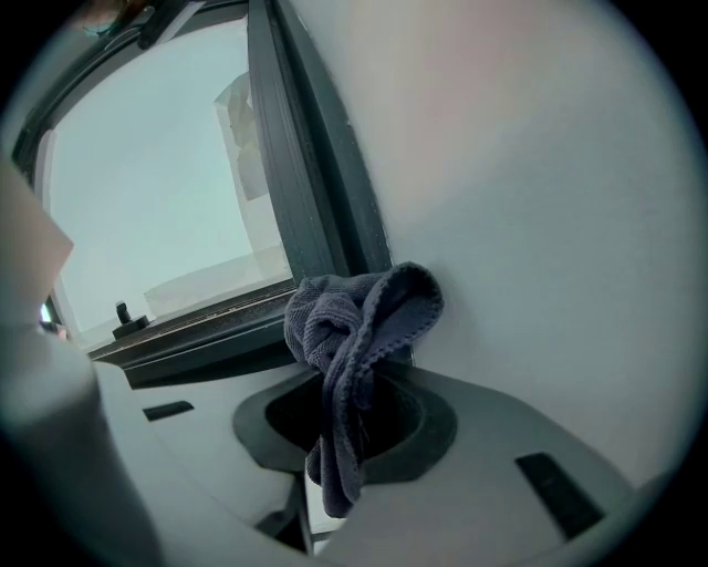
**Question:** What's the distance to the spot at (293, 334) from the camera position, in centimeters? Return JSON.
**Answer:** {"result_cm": 9.6}

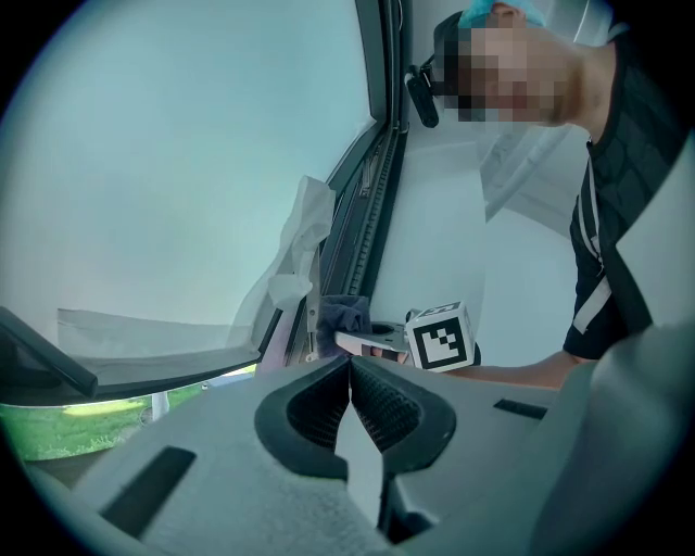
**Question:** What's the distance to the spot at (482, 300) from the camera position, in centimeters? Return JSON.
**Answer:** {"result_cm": 31.7}

